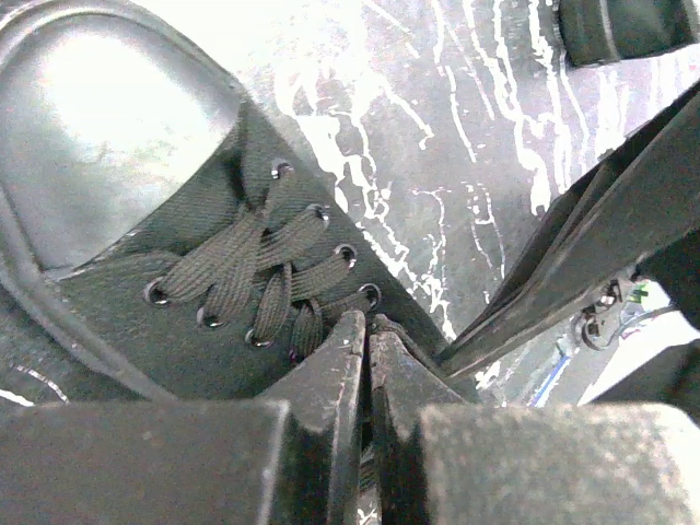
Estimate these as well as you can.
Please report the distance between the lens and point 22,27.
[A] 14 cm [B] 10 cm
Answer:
B
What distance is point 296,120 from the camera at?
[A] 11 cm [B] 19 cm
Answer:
B
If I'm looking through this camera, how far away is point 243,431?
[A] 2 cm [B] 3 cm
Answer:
B
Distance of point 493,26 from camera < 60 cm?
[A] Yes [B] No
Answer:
A
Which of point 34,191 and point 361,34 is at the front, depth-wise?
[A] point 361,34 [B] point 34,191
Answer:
B
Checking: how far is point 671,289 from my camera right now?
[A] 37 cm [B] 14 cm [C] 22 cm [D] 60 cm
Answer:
B
